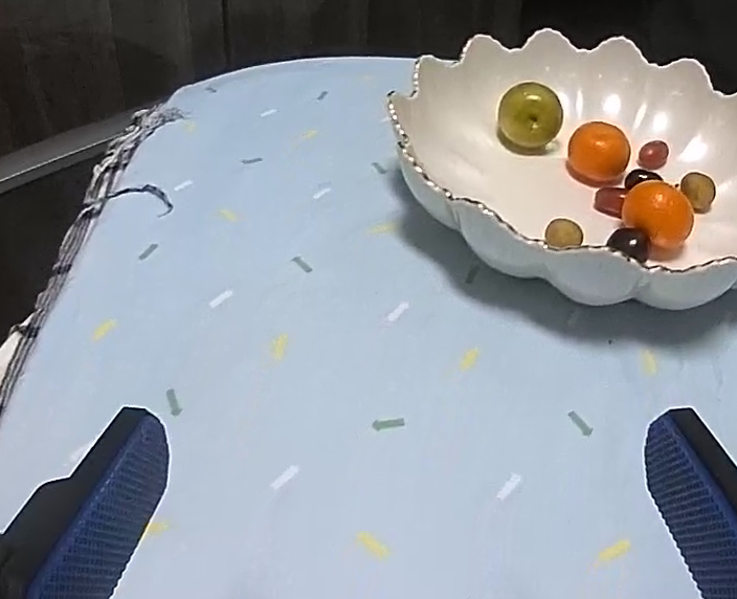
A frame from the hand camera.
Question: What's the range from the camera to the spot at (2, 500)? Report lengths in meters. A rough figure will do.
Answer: 0.25 meters

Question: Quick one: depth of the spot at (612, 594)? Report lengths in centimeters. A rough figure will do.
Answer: 23 centimeters

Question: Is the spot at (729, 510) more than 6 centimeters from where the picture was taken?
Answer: yes

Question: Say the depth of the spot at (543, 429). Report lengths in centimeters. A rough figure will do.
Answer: 29 centimeters

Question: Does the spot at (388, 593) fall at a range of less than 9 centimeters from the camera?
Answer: no

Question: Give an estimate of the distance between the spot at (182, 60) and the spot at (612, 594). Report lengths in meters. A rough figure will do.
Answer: 0.60 meters

